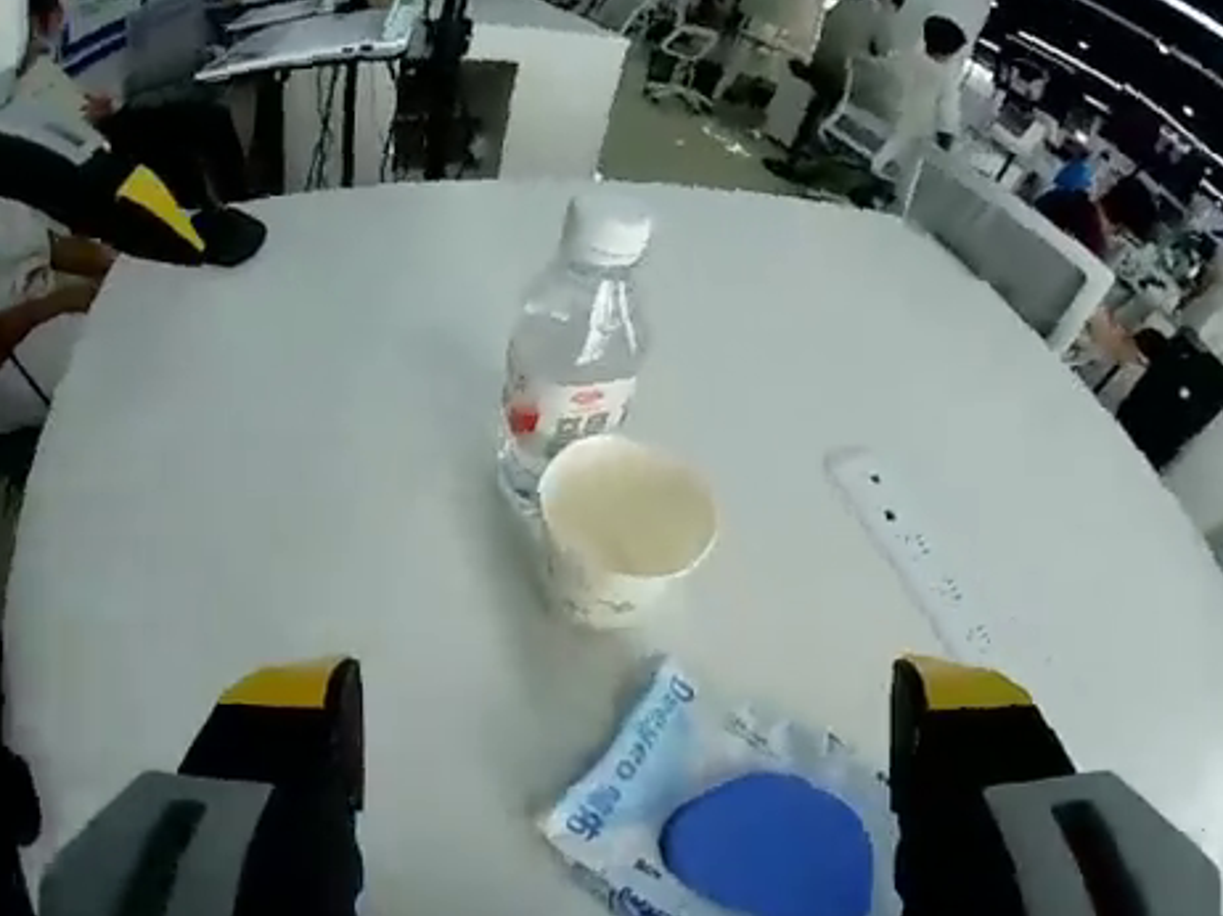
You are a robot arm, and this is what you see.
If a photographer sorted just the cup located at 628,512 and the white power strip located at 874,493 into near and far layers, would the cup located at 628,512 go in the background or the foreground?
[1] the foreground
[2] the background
1
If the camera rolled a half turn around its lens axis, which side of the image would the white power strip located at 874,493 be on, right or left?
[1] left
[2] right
1
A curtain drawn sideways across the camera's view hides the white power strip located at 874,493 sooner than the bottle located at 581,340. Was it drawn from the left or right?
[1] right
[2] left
1
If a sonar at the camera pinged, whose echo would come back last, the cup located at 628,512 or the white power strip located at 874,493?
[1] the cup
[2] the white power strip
2
